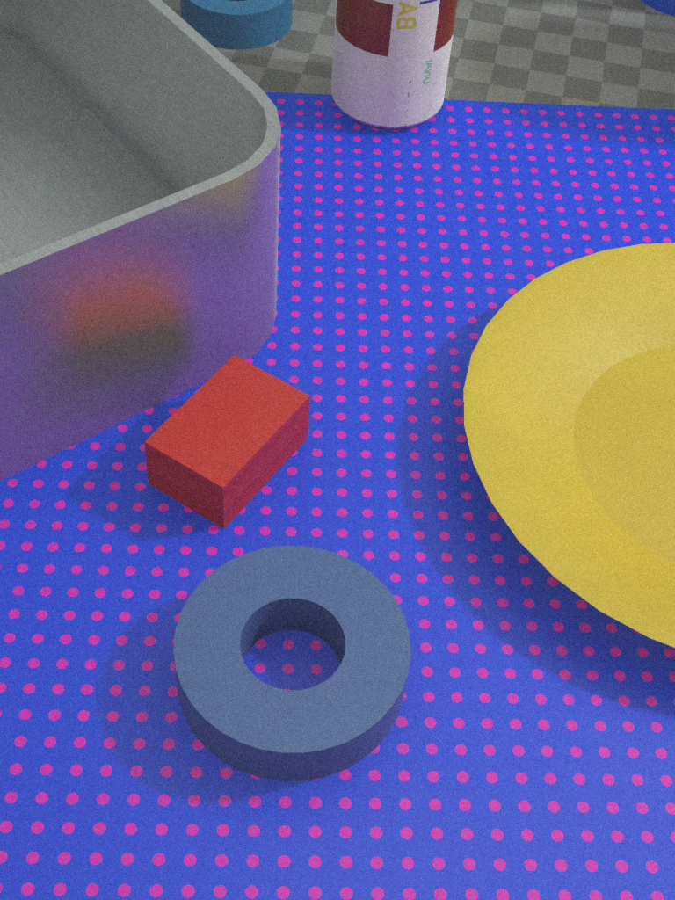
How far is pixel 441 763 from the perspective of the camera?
1.229 feet

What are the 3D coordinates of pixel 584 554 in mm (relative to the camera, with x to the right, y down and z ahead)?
(81, 34, 410)

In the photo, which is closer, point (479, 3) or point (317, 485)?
point (317, 485)

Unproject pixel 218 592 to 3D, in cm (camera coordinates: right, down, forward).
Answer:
(-3.7, 4.4, 38.6)

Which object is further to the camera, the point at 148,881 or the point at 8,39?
the point at 8,39

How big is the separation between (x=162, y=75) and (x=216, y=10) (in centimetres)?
12.5

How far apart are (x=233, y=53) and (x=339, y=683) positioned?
35.7 centimetres

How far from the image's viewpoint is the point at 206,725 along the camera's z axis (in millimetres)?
361

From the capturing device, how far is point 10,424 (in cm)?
41.7

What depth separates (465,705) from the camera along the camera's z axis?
0.387 m

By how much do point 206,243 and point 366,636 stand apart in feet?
0.466

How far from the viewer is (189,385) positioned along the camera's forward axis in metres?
0.463

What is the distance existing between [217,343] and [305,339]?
0.042m

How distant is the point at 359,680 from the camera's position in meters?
0.369

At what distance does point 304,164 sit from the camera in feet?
1.815

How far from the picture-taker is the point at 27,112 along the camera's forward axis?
22.08 inches

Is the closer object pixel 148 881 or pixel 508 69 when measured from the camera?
pixel 148 881
